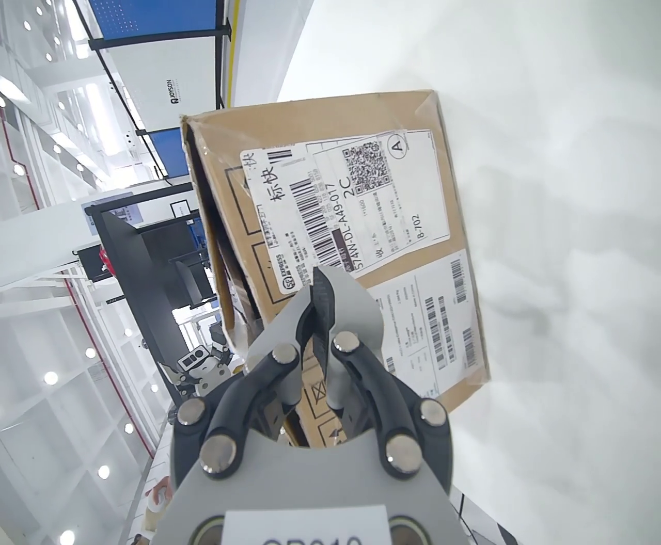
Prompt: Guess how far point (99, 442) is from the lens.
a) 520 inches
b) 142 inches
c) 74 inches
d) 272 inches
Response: b)

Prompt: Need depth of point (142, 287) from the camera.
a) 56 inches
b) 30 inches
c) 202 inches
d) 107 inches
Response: b)

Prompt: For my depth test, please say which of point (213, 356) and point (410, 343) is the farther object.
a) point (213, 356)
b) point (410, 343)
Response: a)

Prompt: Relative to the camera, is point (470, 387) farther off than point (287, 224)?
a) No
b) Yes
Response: b)

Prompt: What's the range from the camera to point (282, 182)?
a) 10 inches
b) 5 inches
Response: b)

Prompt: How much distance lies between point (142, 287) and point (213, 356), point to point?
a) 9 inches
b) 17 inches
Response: b)

